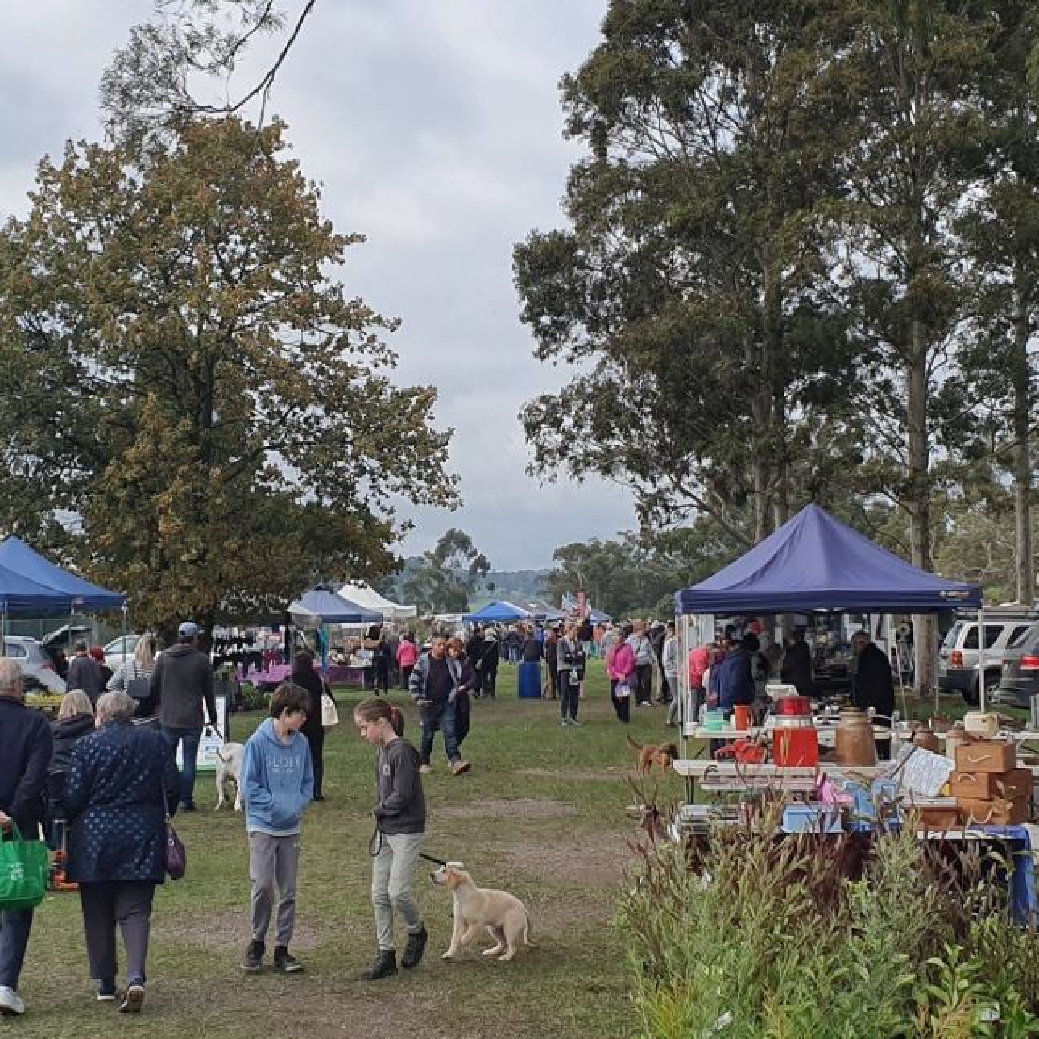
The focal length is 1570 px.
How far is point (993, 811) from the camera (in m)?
8.72
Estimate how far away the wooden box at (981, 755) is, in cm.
953.1
